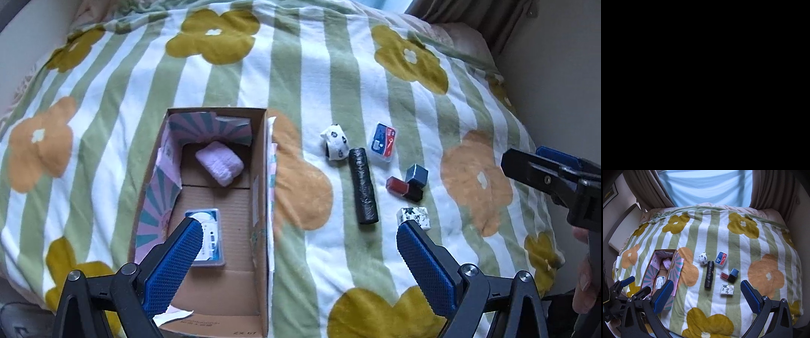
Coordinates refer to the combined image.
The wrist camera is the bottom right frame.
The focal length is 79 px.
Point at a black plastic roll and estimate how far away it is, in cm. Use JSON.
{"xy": [709, 276], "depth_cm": 39.5}
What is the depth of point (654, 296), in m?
0.07
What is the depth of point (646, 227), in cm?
68.6
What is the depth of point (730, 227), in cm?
50.7
